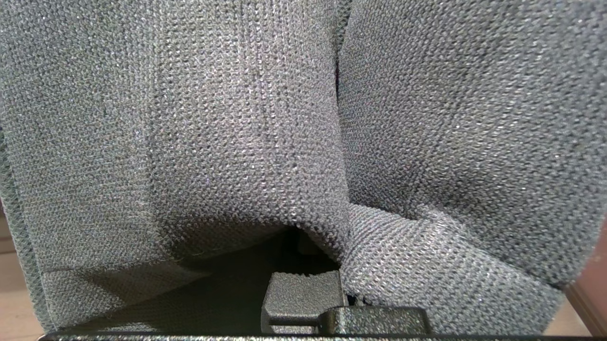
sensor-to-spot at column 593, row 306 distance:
63.4 cm
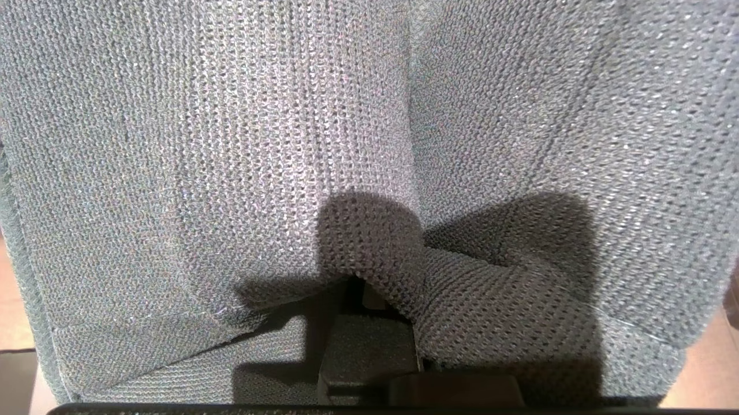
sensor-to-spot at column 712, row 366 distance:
57.5 cm
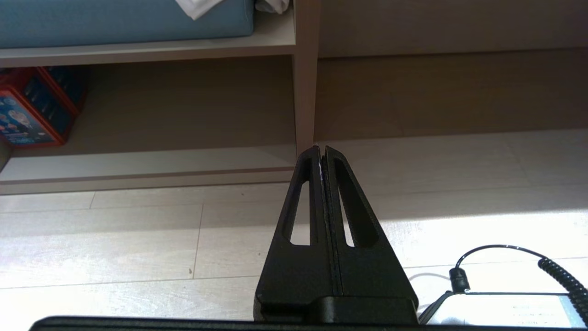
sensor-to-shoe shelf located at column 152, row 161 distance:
78.9 cm
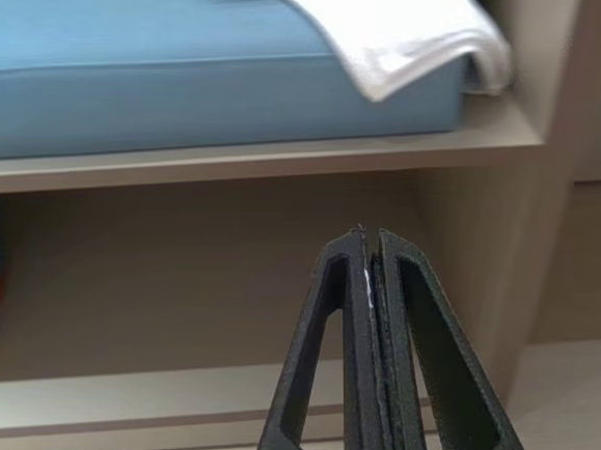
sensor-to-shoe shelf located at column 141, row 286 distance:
97.8 cm
